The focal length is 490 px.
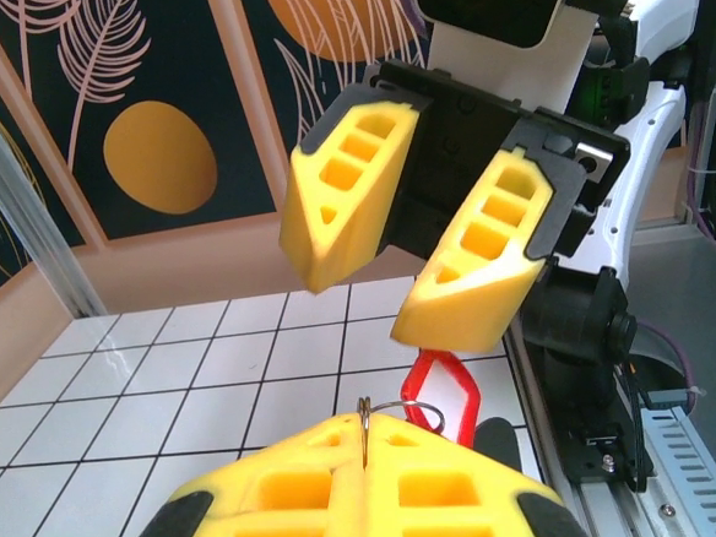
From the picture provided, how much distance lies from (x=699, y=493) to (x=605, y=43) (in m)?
0.36

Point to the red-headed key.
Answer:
(444, 389)

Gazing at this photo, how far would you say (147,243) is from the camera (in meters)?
0.82

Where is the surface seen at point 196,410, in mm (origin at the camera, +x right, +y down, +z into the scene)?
(-197, 173, 588)

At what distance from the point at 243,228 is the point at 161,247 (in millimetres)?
155

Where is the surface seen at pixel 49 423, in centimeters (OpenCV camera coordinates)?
(-40.1, 20.1, 62.1)

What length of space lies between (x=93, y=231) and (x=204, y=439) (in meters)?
0.46

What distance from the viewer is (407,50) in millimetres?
633

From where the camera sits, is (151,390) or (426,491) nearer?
(426,491)

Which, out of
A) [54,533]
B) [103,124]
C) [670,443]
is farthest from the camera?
[103,124]

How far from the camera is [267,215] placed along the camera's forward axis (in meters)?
0.78

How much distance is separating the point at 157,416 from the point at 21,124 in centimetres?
49.6

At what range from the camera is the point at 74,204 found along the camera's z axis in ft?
2.60

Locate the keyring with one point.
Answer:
[365,418]

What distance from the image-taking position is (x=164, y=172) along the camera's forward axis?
75.0 cm

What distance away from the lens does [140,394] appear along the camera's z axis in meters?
0.63

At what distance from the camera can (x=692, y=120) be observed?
2.065 ft

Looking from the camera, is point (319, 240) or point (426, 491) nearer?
point (426, 491)

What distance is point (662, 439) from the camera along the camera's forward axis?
1.434 ft
